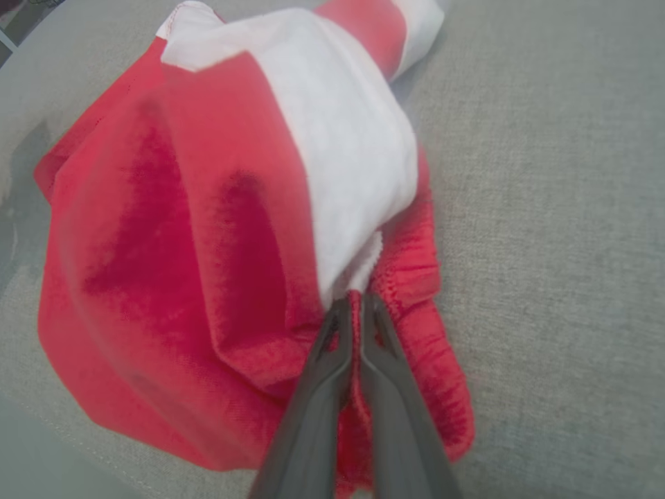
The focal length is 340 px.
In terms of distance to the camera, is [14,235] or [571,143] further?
[14,235]

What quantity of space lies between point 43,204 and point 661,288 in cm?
31.3

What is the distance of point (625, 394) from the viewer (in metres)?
0.081

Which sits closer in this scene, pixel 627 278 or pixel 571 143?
pixel 627 278

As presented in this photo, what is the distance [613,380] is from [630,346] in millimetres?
10

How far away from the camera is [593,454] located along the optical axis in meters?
0.079

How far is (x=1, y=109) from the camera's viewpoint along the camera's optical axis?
0.341 m

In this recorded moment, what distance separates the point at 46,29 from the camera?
41.3 centimetres

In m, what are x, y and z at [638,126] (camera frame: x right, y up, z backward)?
(0.097, 0.039, -0.103)

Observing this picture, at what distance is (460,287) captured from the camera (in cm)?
10.6

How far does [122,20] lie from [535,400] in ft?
1.308

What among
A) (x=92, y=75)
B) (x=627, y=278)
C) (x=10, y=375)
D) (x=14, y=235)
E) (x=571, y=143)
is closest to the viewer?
(x=627, y=278)

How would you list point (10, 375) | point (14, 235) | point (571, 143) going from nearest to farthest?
point (571, 143) < point (10, 375) < point (14, 235)

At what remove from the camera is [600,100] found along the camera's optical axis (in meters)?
0.112

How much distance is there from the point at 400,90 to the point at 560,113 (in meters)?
0.061

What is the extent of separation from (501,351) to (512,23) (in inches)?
5.14

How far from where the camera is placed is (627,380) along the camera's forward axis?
8.2cm

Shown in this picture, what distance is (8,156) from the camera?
283 mm

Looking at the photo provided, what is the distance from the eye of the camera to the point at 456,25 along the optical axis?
0.491ft

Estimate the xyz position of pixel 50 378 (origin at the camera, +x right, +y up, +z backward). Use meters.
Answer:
(-0.152, -0.070, -0.183)

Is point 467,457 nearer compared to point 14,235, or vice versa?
point 467,457

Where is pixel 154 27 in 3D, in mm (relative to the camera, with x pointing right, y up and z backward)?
(-131, 164, -268)
